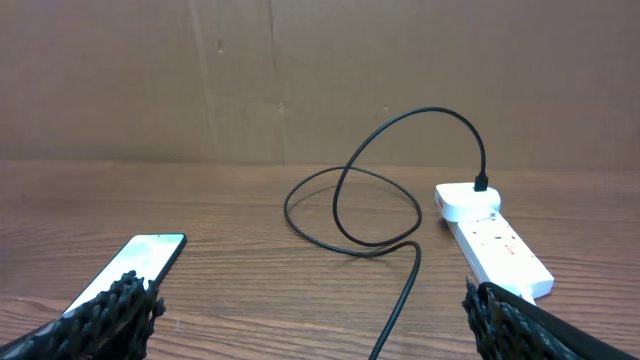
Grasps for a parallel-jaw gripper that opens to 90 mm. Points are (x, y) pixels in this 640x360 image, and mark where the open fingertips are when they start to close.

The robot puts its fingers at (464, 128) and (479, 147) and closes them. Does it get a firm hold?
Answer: Yes

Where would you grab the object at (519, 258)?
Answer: [[466, 139], [494, 150]]

